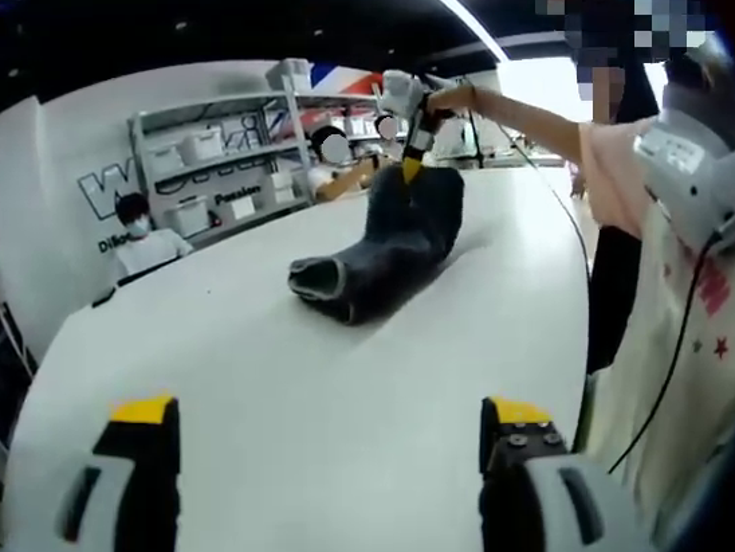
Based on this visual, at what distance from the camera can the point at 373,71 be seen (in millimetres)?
3933

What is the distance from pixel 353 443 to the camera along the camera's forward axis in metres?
0.172

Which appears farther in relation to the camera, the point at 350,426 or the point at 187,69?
the point at 187,69

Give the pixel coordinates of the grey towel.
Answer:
(381, 246)

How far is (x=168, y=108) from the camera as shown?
1523mm

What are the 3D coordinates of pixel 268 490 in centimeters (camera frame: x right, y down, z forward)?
(-6.1, 14.3, 13.8)

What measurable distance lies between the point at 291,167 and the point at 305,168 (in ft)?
1.398

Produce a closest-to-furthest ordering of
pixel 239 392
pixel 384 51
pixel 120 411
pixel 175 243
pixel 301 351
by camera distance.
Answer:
pixel 120 411 → pixel 239 392 → pixel 301 351 → pixel 175 243 → pixel 384 51

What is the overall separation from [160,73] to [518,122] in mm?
3224

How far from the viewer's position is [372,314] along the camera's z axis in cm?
33.6

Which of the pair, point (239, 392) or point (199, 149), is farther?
point (199, 149)

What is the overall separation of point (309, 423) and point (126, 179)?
279.8cm

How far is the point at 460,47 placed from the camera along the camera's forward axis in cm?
369.2

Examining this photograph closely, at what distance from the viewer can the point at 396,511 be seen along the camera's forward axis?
0.387ft

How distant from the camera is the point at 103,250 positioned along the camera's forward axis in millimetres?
1656

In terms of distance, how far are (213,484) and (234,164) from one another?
2970mm

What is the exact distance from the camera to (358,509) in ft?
0.401

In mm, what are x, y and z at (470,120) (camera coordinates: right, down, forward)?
(854, -1245, 1929)
